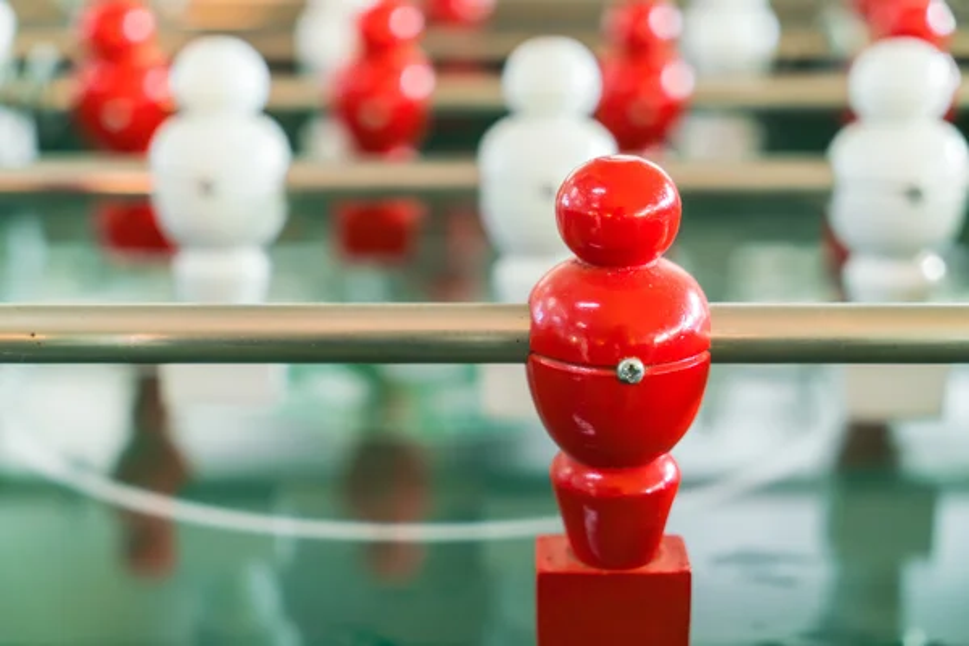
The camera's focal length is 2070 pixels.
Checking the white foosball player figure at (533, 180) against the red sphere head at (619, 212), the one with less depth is the red sphere head.
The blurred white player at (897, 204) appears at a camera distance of 64.4 cm.
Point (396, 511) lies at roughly 62.3 cm from the camera.
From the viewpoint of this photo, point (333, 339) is 47.4 cm away.
